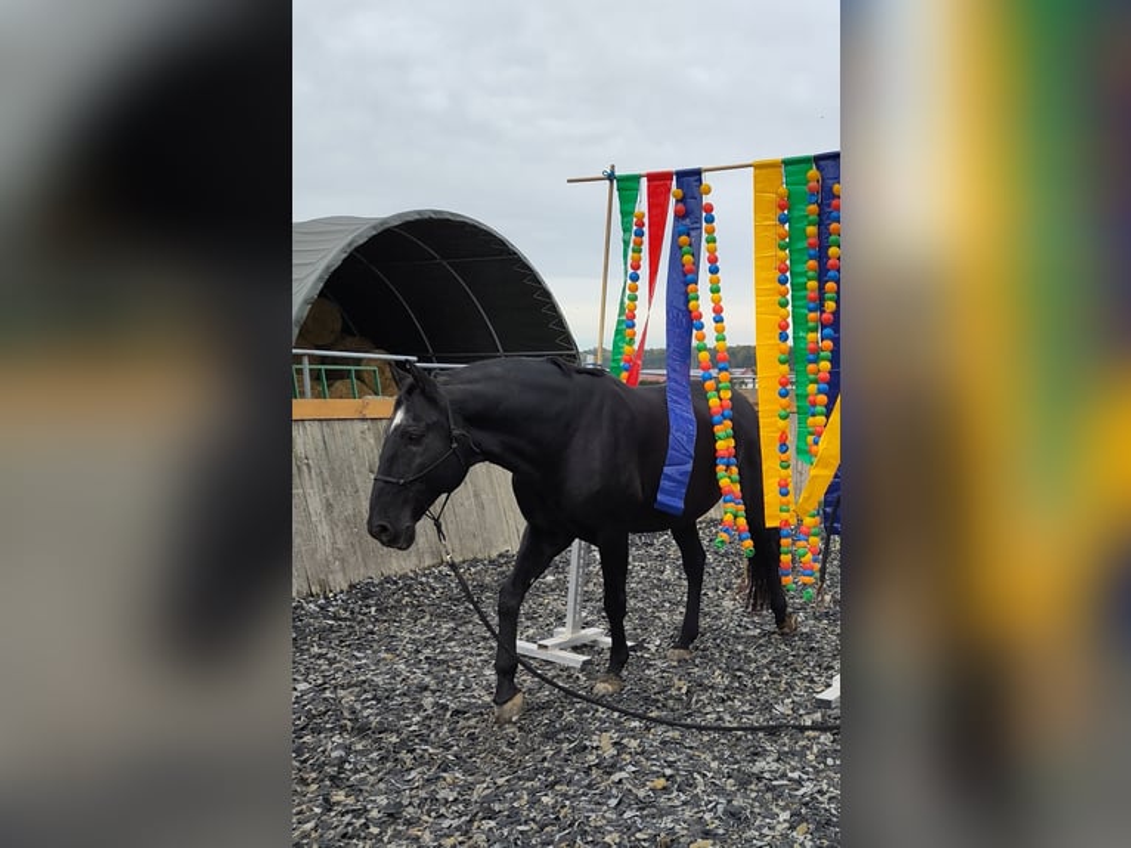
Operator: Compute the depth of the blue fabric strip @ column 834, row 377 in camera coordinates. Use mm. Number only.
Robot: 4978
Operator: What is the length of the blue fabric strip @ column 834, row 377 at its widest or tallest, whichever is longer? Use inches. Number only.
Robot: 65.0
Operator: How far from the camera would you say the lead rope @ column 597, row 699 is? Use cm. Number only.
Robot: 493.2
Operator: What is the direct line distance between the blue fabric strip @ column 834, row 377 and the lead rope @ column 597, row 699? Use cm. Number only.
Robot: 175.7
